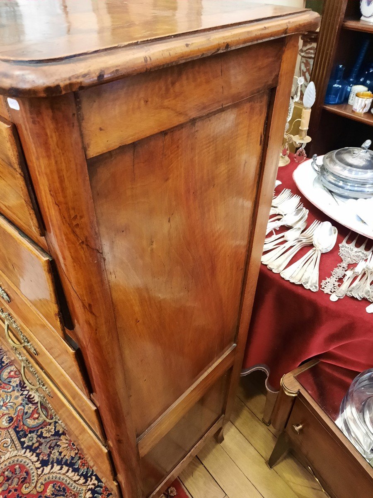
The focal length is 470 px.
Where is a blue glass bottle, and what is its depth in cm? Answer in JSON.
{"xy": [336, 87], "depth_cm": 202.5}
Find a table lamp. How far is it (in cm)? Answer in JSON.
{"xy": [303, 127], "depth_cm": 165.1}
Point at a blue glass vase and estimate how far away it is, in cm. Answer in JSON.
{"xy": [356, 69], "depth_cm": 203.3}
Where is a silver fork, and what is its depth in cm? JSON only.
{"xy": [286, 206], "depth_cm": 139.2}
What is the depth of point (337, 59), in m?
1.972
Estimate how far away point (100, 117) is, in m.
0.707
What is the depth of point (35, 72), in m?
0.646
